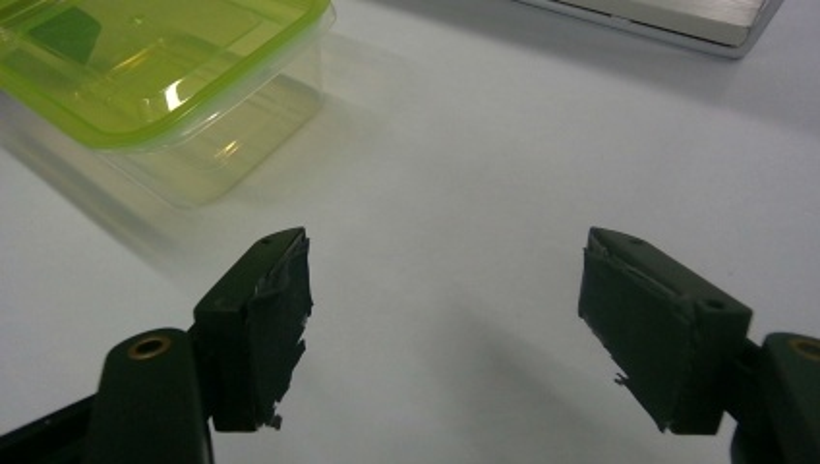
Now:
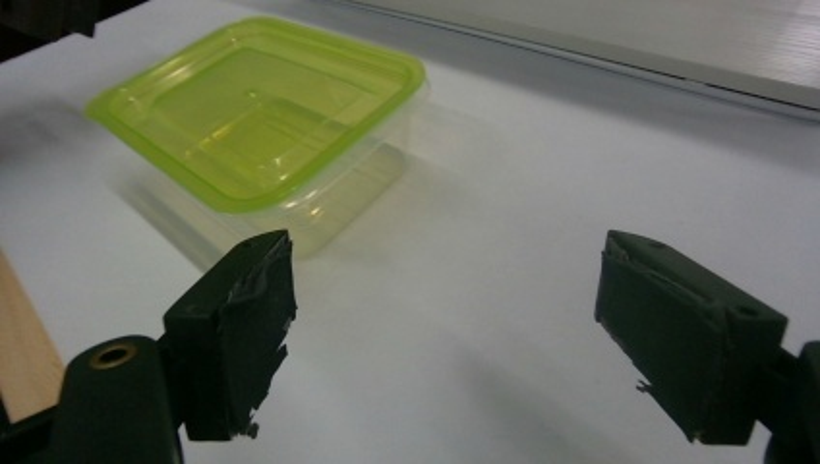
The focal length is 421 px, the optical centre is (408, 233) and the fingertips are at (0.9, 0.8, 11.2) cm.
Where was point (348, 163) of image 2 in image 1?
[241, 95]
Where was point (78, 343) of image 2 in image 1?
out of view
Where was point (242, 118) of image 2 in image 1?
[126, 47]
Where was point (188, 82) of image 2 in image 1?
[65, 9]
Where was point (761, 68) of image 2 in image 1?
[681, 3]
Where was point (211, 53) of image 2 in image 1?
out of view
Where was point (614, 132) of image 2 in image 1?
[538, 69]
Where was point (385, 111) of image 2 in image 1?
[284, 38]
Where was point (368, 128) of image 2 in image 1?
[263, 57]
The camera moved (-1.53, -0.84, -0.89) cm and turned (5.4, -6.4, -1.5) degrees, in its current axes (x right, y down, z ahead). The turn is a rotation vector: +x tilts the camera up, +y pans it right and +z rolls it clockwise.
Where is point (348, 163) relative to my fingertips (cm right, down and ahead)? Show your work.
Same point in image 1: (241, 95)
Lens distortion: small
Without the rotation = (241, 95) rotated by (-5.4, 6.4, 1.5) degrees = (300, 138)
Disparity in x = 300 − 348 = -48 px
Pixels from centre = 300 − 408 = -108 px
Depth = (focal length × move right − pixels from centre × move ahead) / disparity = (421 × (-1.53) − (-108) × (-0.89)) / (-48) = (-644.13 − 96.12) / (-48) = -740.25 / (-48) = 15.4 cm
Right of the camera = (x − centre x) × depth / focal length = (348 − 408) × 15.4 / 421 = -2.2 cm
Down from the camera = (y − centre y) × depth / focal length = (163 − 233) × 15.4 / 421 = -2.6 cm
From the fingertips = (right, down, depth) − fingertips = (-2.2, -2.6, 15.4) − (0.9, 0.8, 11.2) = (-3.1, -3.4, 4.2) cm
Is that point where the fingertips would close? no
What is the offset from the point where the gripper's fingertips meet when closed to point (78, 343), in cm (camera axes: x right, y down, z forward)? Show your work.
Same point in image 1: out of view, so can't triangulate
Estimated depth ≈ 18.2 cm
Right of the camera = (x − centre x) × depth / focal length = (78 − 408) × 18.2 / 421 = -14.3 cm
Down from the camera = (y − centre y) × depth / focal length = (343 − 233) × 18.2 / 421 = 4.8 cm
From the fingertips = (right, down, depth) − fingertips = (-14.3, 4.8, 18.2) − (0.9, 0.8, 11.2) = (-15.2, 4.0, 7.0) cm
Is that point where the fingertips would close? no
